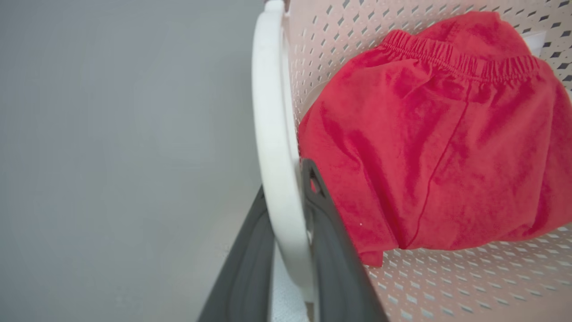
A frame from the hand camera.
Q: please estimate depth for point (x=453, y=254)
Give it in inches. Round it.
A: 6 inches
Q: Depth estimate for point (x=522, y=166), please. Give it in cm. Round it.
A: 15 centimetres
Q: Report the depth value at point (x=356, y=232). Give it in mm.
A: 169 millimetres
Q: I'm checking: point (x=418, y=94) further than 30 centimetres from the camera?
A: nope
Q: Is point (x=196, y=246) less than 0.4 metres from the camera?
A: yep
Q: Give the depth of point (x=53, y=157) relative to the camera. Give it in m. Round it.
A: 0.22 metres
